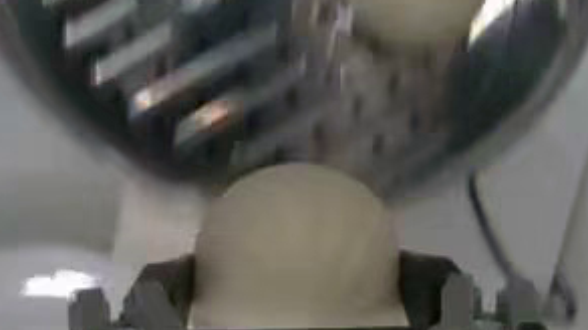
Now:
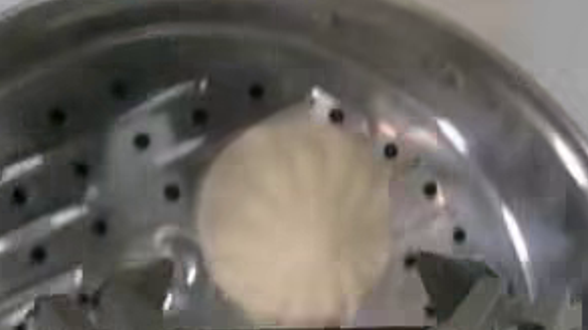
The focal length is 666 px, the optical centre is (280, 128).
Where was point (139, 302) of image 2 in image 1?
on the gripper
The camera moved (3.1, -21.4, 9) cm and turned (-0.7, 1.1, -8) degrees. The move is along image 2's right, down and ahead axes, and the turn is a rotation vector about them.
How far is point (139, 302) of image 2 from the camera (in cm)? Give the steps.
In image 1: it moves with the camera, so can't triangulate
Depth by eye ≈ 17.2 cm
